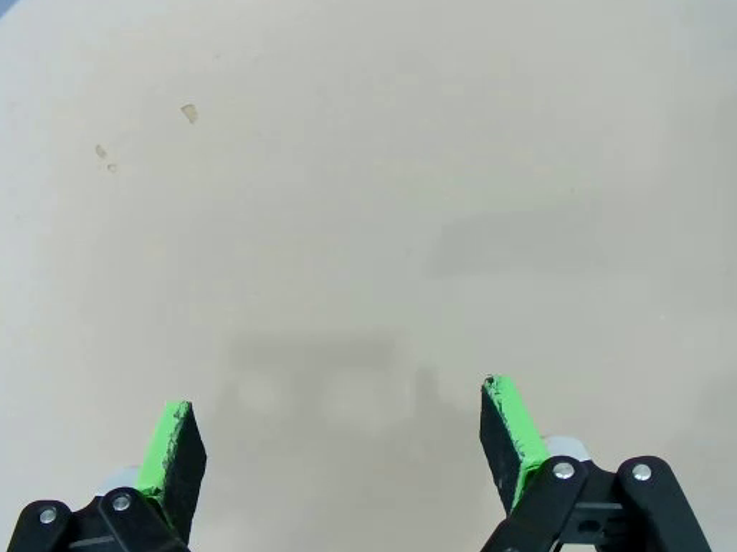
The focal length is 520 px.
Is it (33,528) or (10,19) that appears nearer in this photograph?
(33,528)

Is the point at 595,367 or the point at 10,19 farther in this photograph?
the point at 10,19

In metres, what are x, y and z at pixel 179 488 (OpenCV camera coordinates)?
(-0.044, 0.050, 0.110)

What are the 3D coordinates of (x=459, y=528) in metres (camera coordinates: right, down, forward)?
(0.047, 0.127, 0.239)

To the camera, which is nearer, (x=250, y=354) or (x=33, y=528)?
(x=33, y=528)

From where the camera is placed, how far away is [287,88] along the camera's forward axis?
263mm

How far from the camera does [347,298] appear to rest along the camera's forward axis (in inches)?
9.93

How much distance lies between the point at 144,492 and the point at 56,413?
215mm

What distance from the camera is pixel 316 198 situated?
0.257 meters

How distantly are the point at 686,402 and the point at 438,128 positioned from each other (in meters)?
0.195

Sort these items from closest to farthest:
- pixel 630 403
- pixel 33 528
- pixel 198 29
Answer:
1. pixel 33 528
2. pixel 630 403
3. pixel 198 29

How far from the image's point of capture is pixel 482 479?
0.241 m

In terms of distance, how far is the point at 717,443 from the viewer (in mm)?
231

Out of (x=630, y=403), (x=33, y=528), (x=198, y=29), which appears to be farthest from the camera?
(x=198, y=29)

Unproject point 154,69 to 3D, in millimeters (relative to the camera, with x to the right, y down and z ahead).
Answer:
(-125, -121, 271)

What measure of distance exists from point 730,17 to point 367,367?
31.5cm

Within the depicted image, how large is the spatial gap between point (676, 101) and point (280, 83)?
222 mm

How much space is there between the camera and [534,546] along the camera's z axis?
7.6 centimetres

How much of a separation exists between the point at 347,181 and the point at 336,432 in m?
0.125

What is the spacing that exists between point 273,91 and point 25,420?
246 mm

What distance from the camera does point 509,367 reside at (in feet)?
0.800

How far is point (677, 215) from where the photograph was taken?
0.242 meters

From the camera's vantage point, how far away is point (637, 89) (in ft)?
0.817
